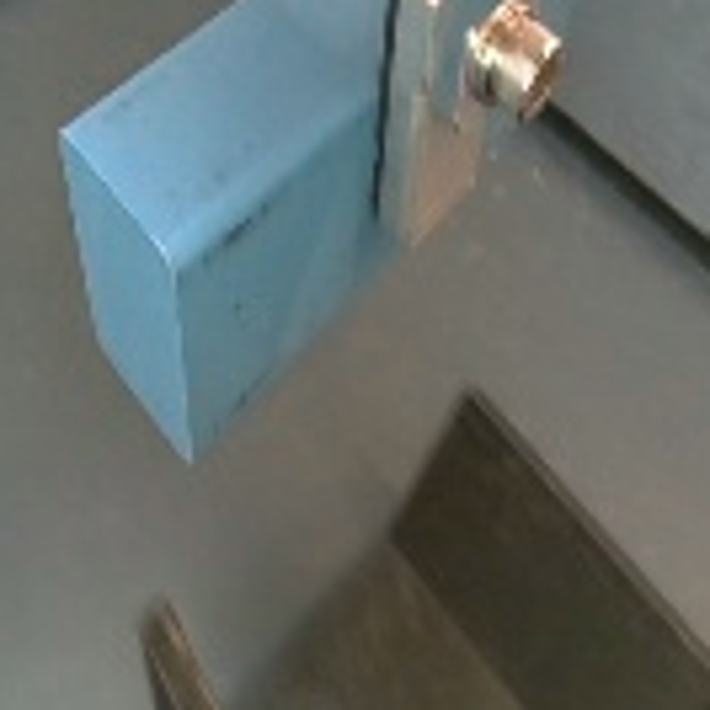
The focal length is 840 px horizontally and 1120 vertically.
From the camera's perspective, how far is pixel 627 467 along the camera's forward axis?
26.9cm

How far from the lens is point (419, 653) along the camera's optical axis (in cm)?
22.8

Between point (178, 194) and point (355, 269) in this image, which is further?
point (355, 269)

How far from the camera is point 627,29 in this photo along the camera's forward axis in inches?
12.52

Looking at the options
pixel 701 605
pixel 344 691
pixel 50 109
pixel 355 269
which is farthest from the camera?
pixel 50 109

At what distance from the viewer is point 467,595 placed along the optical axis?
0.757ft

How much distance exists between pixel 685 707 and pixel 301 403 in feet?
0.409

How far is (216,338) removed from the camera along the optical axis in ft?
0.403

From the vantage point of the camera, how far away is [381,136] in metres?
0.132

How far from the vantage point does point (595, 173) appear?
1.080 ft

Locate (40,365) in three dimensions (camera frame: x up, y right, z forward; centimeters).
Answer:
(-0.3, -10.2, 26.4)

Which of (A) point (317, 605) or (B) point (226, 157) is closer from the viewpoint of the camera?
(B) point (226, 157)

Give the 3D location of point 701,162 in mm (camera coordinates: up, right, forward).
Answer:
(52, 124, 305)

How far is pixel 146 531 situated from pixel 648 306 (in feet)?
0.595

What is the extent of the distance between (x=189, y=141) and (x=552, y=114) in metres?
0.250

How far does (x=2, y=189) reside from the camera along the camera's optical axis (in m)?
0.296

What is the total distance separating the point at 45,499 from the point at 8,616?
0.028 meters

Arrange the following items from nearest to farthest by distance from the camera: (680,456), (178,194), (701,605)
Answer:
(178,194) < (701,605) < (680,456)

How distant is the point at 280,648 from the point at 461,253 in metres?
0.128

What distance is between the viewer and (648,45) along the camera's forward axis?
31.5 centimetres

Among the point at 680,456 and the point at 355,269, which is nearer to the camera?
the point at 355,269

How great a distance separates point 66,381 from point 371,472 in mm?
99

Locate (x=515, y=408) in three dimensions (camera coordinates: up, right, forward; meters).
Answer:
(-0.013, 0.051, 0.275)
